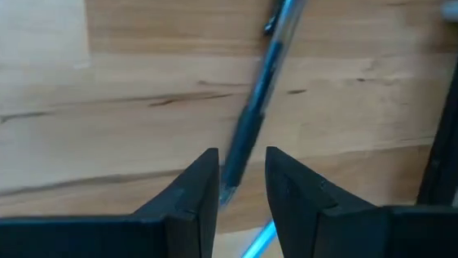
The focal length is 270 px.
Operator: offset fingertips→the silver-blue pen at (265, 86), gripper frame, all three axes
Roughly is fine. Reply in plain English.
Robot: 1 cm to the right, 2 cm up and 3 cm forward in the gripper frame.
